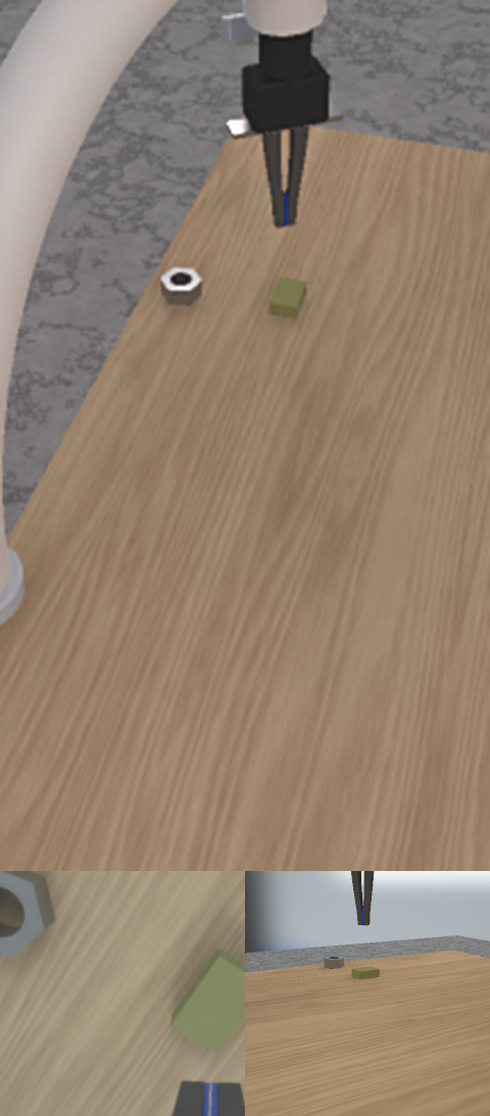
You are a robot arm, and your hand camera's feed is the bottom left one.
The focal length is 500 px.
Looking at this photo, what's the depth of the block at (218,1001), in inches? about 9.8in
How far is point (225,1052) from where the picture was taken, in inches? about 10.9in
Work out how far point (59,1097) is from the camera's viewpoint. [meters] about 0.303m
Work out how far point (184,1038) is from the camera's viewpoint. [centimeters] about 27.7cm
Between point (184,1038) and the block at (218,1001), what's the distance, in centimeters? about 3.8cm
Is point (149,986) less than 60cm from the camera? yes
